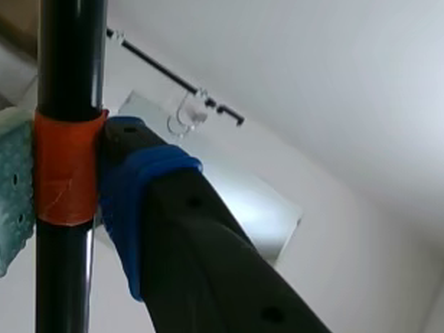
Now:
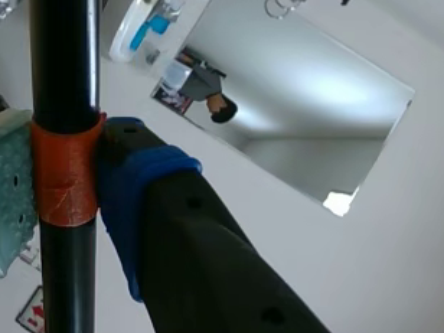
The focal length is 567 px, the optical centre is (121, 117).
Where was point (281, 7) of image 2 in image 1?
[182, 126]
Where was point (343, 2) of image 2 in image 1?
[238, 122]
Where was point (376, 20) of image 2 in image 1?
[268, 142]
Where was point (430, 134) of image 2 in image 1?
[318, 251]
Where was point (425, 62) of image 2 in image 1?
[312, 183]
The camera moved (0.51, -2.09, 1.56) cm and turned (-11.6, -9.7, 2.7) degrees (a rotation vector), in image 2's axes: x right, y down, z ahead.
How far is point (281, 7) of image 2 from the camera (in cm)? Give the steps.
Match in image 1: (182, 126)
Lens distortion: small
With the camera's turn undone = (182, 126) rotated by (11.6, 9.7, -2.7) degrees = (282, 3)
Shift in y = 3 - 7 = -4 px, too small to triangulate
Depth ≈ 232.7 cm
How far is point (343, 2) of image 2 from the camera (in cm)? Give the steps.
Match in image 1: (238, 122)
Lens distortion: small
With the camera's turn undone = (238, 122) rotated by (11.6, 9.7, -2.7) degrees = (344, -6)
Shift in y = -6 - 2 = -8 px, too small to triangulate
Depth ≈ 149.7 cm
